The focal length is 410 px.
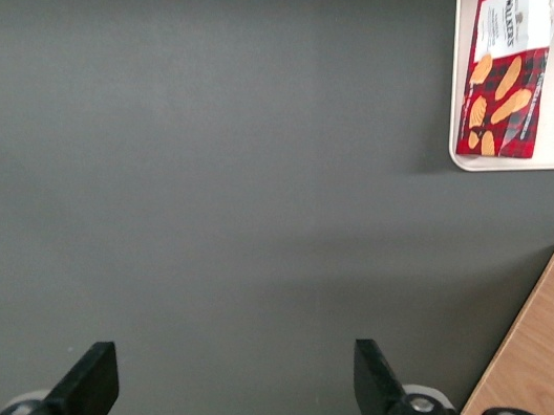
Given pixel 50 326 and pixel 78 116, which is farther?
pixel 50 326

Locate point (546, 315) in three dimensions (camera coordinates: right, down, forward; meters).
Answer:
(0.367, 0.149, 0.564)

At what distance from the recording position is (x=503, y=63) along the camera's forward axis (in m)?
0.492

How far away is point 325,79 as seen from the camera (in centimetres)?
55.1

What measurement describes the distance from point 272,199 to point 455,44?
32.0cm

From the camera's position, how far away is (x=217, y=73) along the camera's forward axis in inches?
21.46

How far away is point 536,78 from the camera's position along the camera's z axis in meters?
0.451

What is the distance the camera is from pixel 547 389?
20.27 inches

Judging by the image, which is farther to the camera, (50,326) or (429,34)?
(50,326)

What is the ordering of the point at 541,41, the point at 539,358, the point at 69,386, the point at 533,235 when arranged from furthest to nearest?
1. the point at 533,235
2. the point at 539,358
3. the point at 541,41
4. the point at 69,386

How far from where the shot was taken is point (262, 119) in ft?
1.829

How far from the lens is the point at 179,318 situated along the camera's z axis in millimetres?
605

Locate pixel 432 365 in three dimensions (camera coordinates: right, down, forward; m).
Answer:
(0.241, 0.245, 0.632)

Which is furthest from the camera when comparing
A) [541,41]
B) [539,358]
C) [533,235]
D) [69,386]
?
[533,235]

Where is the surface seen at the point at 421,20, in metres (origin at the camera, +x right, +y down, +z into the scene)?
(0.189, -0.246, 0.542)

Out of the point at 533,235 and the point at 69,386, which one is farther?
the point at 533,235

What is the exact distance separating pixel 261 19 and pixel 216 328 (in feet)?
1.452

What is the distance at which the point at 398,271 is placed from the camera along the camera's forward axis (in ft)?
1.977

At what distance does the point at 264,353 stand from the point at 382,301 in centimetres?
19.5

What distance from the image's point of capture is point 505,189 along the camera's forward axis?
586 mm

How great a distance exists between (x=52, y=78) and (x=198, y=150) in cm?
21.8

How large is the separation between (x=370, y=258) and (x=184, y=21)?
1.364 feet

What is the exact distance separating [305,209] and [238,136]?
138 millimetres
